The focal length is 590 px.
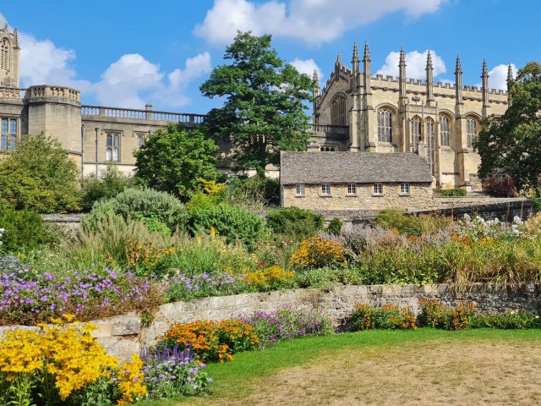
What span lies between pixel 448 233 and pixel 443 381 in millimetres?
8377

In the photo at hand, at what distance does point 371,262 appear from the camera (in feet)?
44.2

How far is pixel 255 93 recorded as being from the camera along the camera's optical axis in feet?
143

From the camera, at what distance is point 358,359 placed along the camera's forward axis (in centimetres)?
918

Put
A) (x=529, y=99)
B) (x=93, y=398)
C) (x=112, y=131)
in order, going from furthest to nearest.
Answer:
(x=112, y=131), (x=529, y=99), (x=93, y=398)

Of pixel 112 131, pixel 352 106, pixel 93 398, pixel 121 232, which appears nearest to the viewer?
pixel 93 398

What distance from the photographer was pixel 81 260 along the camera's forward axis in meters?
11.3

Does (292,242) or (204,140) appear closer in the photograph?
(292,242)

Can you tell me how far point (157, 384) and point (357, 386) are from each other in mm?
2621

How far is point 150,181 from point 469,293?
2892cm

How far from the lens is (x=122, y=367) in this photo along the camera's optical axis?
25.0 feet

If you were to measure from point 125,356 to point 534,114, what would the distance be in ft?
115

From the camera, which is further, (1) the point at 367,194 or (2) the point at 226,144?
(2) the point at 226,144

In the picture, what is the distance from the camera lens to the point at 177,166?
37750 millimetres

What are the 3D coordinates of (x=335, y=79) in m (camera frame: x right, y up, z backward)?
(7.00, 13.30, -64.12)

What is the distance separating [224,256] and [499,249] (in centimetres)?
593

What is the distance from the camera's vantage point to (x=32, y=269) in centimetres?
970

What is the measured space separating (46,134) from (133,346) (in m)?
36.1

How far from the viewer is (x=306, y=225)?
23000 millimetres

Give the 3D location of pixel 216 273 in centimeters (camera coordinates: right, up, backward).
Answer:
(-109, -143, -1204)

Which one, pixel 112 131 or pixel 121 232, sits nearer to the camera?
pixel 121 232

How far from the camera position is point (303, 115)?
44.4 meters

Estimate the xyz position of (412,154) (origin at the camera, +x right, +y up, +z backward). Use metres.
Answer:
(9.75, 3.33, -40.56)
